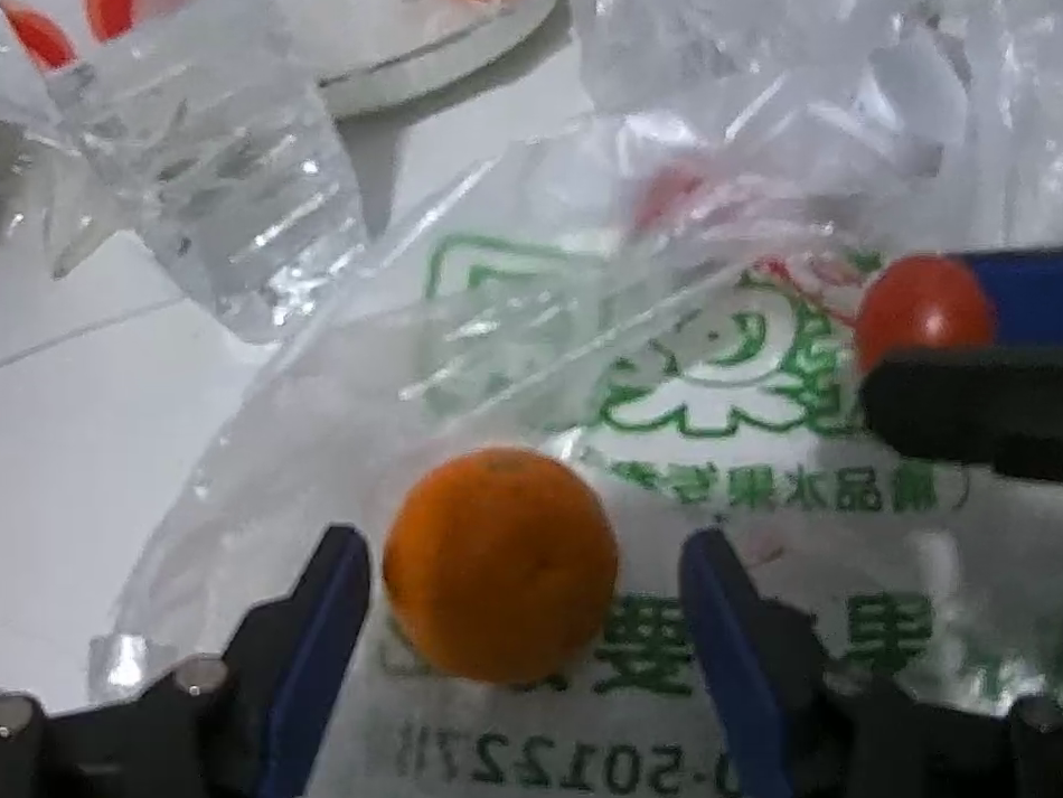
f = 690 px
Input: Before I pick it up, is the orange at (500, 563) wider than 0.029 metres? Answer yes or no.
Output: yes
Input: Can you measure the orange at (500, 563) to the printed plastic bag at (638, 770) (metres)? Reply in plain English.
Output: That's roughly 0.054 metres.
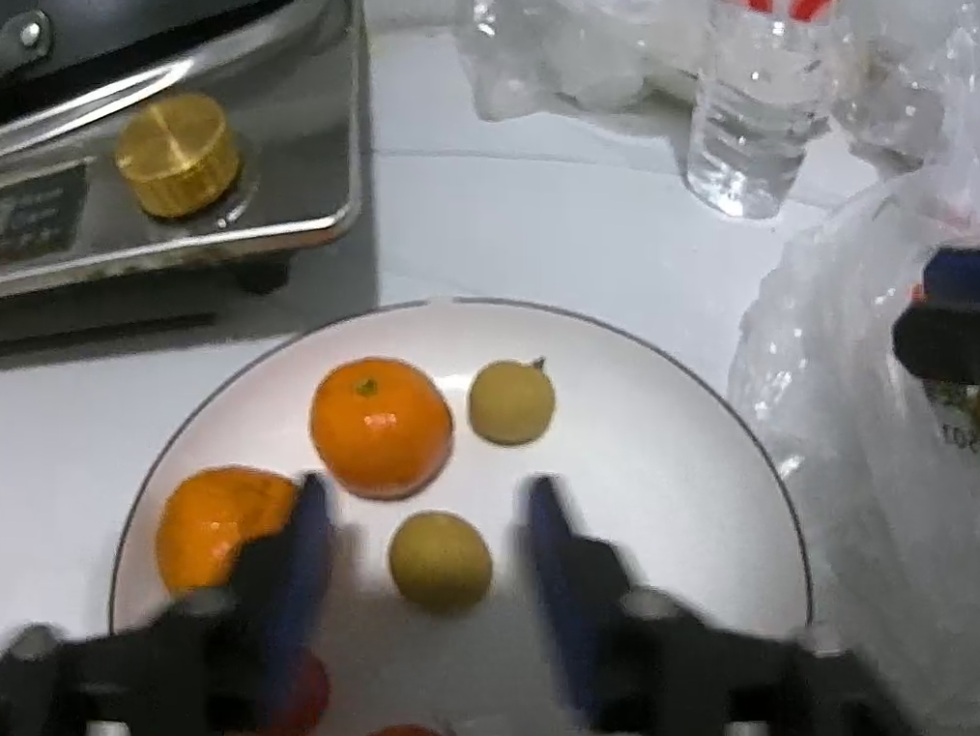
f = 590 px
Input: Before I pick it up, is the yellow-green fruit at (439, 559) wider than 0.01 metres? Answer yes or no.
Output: yes
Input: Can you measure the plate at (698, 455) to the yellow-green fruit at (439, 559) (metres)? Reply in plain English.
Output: That's roughly 0.081 metres.
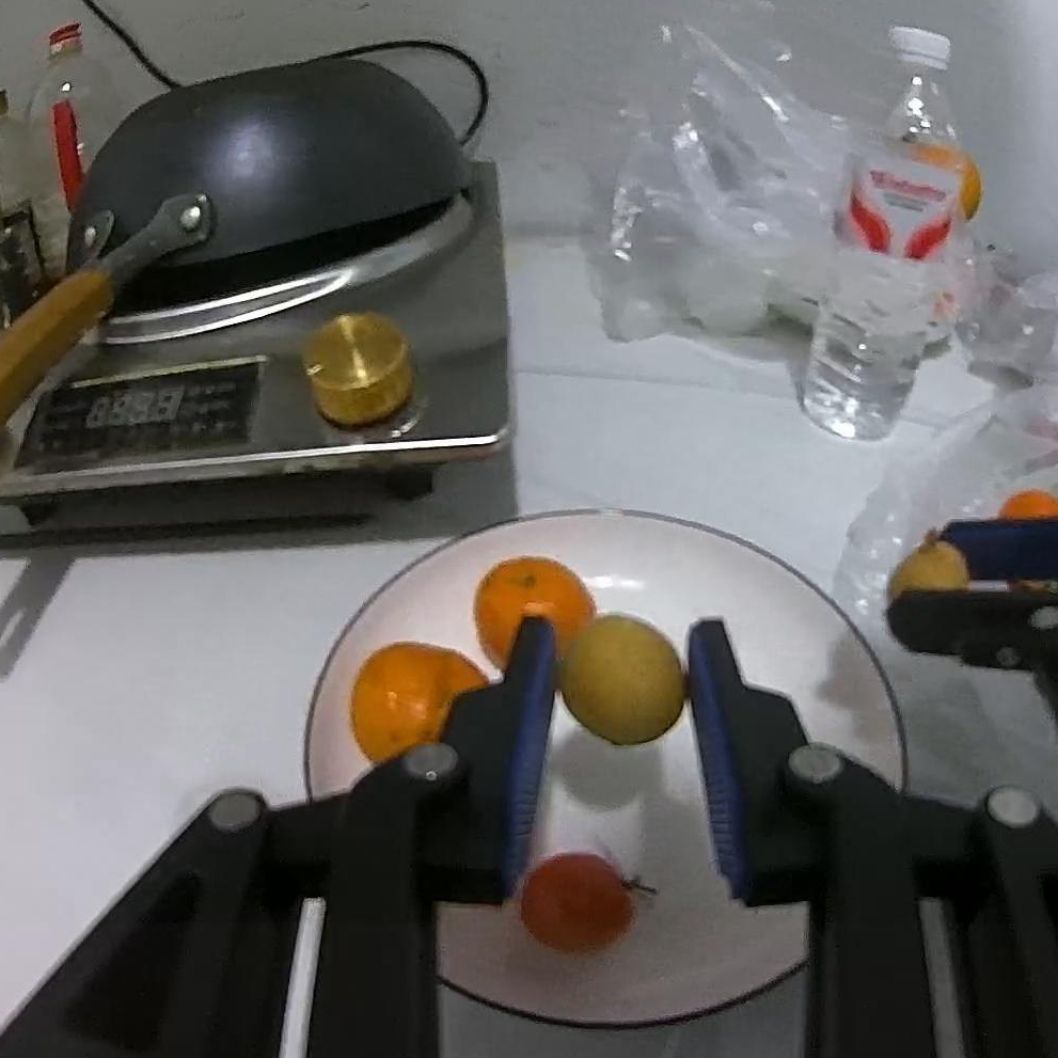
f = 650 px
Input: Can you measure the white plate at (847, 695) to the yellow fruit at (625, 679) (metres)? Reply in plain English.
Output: That's roughly 0.114 metres.
